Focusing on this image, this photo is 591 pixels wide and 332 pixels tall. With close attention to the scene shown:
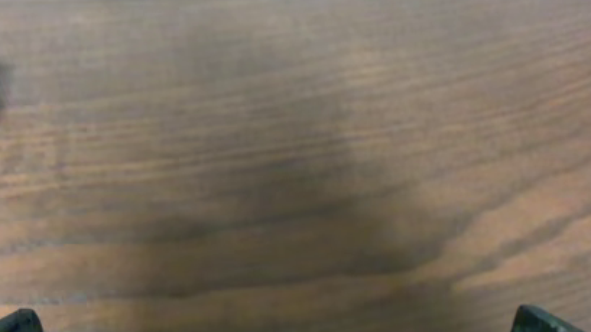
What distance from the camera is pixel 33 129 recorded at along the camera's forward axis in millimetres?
221

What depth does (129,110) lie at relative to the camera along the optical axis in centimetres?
23.5

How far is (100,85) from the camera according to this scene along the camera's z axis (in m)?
0.240

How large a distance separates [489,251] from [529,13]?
18.3 centimetres

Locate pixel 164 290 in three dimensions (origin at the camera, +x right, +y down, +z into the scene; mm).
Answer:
(-56, 53, 195)

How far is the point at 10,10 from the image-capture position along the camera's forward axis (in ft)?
0.832

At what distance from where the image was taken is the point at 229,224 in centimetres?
21.5

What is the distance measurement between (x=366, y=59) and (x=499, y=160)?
0.093 meters

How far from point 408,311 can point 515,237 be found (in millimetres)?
71

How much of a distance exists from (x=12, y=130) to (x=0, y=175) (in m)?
0.025

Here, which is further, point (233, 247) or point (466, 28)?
point (466, 28)

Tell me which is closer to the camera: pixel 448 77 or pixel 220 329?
pixel 220 329

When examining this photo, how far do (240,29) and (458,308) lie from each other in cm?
18.9

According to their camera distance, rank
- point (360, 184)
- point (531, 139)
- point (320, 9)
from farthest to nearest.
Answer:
point (320, 9)
point (531, 139)
point (360, 184)

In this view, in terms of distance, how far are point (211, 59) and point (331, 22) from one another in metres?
0.080

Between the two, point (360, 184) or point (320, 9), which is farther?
point (320, 9)

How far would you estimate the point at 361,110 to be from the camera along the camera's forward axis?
0.854ft

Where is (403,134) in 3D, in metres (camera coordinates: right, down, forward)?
(0.058, -0.017, 0.256)

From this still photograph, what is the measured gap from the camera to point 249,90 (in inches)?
10.01

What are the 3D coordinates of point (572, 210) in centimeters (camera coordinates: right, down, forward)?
(14.4, 2.3, 25.1)

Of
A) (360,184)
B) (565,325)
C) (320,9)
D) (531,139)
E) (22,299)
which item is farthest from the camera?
(320,9)

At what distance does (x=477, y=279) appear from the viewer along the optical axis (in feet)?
0.731

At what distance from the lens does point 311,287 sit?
0.679 ft
